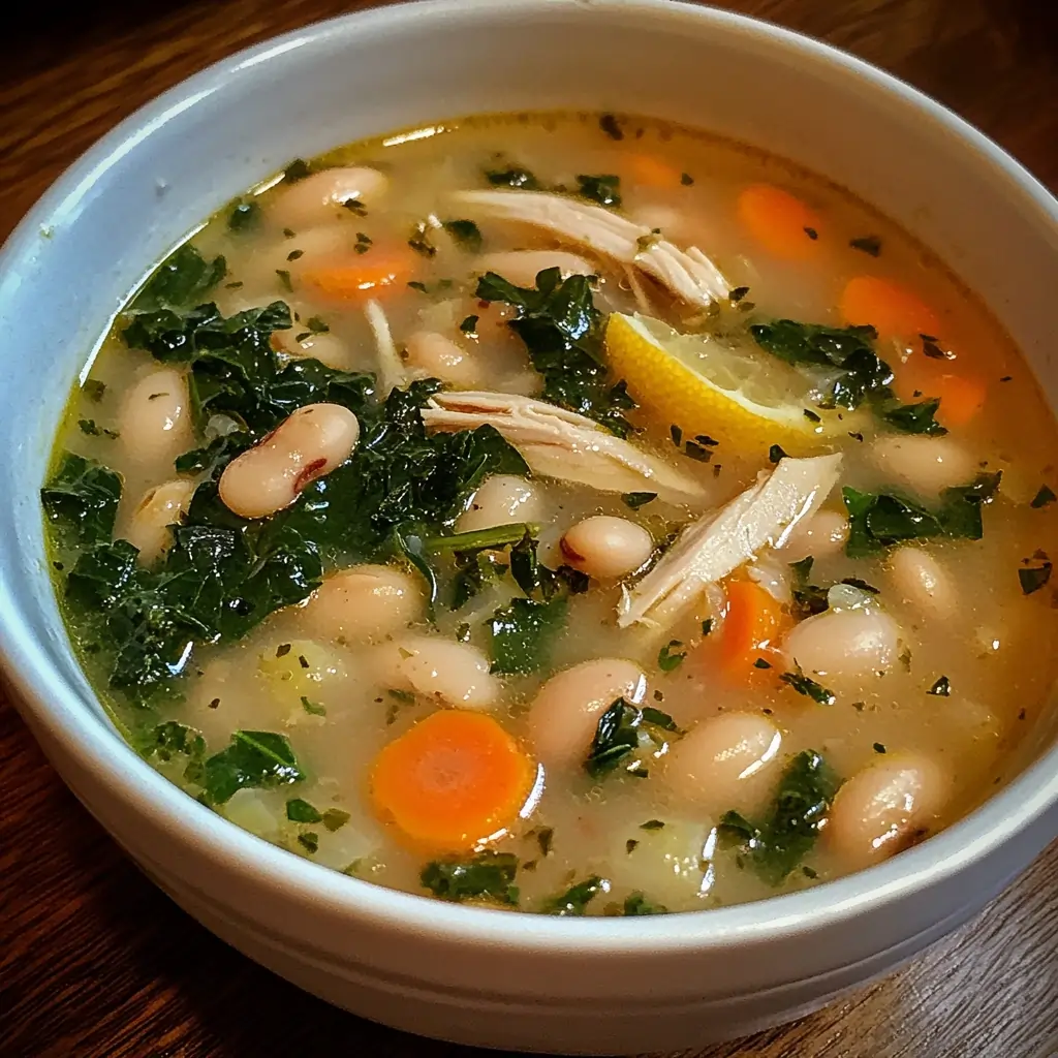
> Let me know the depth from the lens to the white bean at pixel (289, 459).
10.9 in
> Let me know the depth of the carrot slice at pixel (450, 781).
10.0 in
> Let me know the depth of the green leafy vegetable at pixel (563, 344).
11.9 in
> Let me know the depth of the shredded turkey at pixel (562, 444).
11.4 in
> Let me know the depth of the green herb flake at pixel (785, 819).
10.0 in
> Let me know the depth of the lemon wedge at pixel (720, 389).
11.5 in
